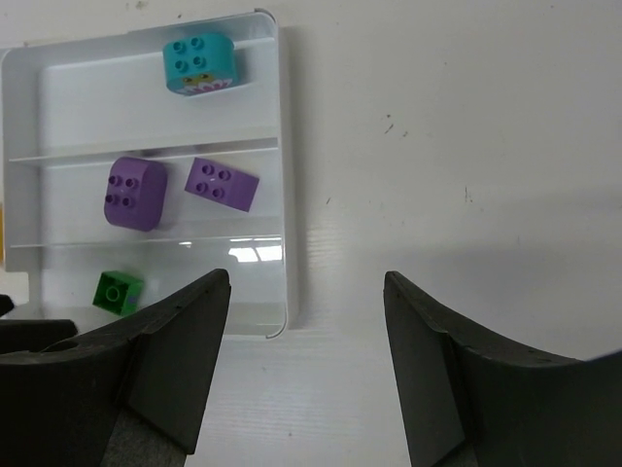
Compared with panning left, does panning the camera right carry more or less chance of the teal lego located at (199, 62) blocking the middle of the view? less
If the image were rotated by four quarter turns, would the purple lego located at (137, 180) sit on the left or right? left
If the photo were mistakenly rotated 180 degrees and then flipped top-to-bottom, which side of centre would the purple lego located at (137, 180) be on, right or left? right
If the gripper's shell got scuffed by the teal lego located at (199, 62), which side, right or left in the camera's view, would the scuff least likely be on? right
